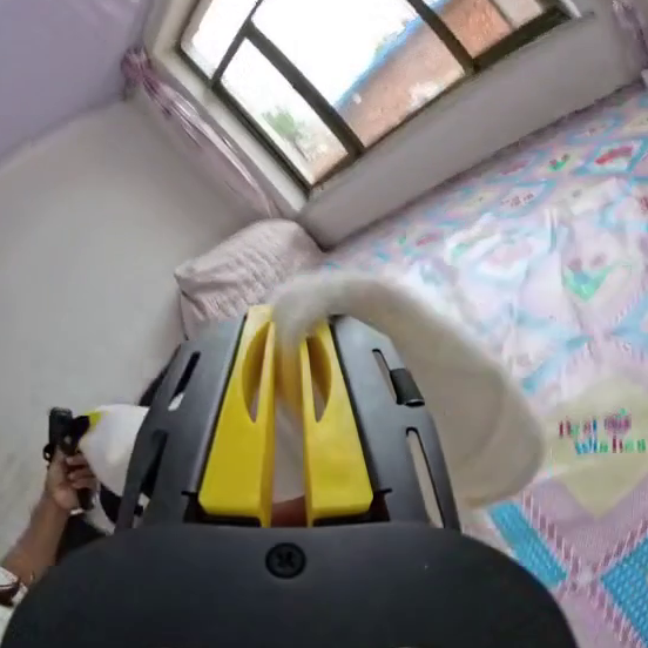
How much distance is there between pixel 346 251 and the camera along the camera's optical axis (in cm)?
204.6

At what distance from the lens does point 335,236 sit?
2.358 meters

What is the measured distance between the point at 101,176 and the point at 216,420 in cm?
263.2

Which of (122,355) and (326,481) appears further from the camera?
(122,355)

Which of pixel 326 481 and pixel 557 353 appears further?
pixel 557 353

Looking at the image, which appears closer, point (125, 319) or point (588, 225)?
point (588, 225)

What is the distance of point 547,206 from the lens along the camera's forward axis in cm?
81.9

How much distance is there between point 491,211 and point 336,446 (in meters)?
1.233

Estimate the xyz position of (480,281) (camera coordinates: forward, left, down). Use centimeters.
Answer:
(80.5, -40.6, -10.7)

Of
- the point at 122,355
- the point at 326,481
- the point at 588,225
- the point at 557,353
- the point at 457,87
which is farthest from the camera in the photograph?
the point at 122,355

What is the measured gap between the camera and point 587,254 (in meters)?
0.571

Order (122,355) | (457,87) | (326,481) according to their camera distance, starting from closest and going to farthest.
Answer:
1. (326,481)
2. (457,87)
3. (122,355)

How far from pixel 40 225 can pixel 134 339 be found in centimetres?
102.4

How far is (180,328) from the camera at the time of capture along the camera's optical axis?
2.218 meters

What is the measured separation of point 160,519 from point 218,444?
0.070ft

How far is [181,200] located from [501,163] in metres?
2.177

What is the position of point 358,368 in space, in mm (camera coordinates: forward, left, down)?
(91, -10, 12)

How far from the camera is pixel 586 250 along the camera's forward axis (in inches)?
22.97

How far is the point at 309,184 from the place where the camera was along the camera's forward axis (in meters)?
2.450

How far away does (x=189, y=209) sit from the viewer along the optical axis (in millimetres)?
2333

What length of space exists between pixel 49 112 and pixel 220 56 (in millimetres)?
1330

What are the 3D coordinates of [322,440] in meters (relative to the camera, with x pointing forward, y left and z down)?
(0.073, 0.000, 0.027)

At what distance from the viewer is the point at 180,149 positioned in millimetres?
2309
